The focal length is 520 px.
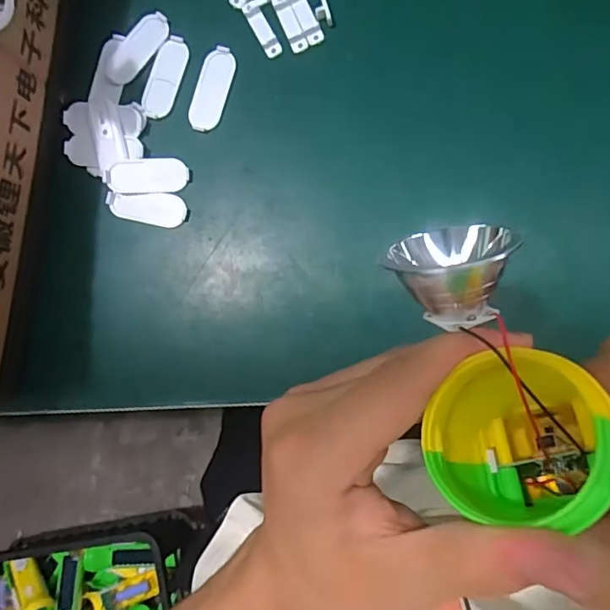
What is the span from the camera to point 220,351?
31.5 cm

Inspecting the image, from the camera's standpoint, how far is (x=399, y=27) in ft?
1.031

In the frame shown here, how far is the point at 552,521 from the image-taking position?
0.128 m

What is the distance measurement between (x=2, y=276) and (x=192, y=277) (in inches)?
4.05

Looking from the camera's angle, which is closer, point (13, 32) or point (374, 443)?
point (374, 443)

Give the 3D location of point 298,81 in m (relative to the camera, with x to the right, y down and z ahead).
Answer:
(-0.004, -0.133, 0.312)

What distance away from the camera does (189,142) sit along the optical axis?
1.037 ft

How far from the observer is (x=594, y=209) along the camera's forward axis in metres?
0.287

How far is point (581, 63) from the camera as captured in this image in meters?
0.299

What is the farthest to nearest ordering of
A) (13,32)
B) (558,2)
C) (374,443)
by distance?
(558,2) → (13,32) → (374,443)

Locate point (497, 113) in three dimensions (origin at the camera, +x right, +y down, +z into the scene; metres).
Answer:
(0.113, -0.113, 0.307)

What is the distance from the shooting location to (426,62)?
0.314m

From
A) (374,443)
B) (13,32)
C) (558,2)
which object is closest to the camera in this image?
(374,443)

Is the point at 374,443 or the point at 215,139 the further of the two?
the point at 215,139

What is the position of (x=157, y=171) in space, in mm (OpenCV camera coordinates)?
(-89, -81, 315)

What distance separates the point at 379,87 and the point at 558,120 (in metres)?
0.104

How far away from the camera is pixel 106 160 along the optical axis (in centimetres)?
31.8

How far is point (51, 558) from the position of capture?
38.32 inches

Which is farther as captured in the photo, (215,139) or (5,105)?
(215,139)

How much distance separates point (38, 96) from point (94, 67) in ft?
0.140

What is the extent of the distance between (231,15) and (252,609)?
313 mm

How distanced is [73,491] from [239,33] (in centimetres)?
107.6

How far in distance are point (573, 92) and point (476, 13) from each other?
0.245ft
